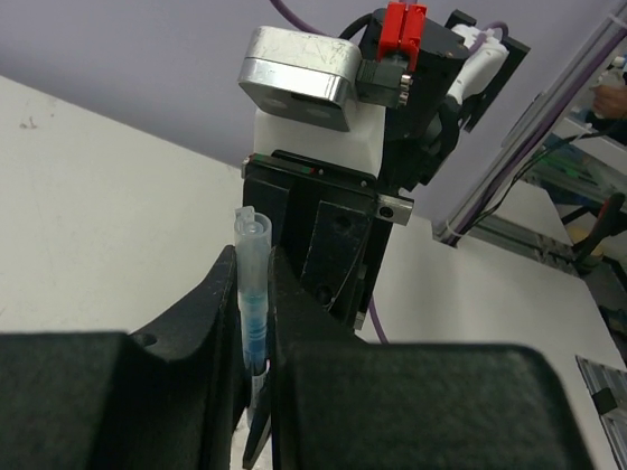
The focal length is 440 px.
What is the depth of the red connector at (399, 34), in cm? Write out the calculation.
Real size ≈ 1.4 cm
Edges: (382, 31), (420, 38)
Apparent size = sqrt((420 - 382)^2 + (38 - 31)^2) = 39 px
Distance from the camera = focal length * real size / apparent size = 440 * 1.4 / 39 = 15.8 cm
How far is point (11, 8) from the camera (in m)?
0.73
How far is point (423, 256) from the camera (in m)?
0.75
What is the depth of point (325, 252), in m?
0.18
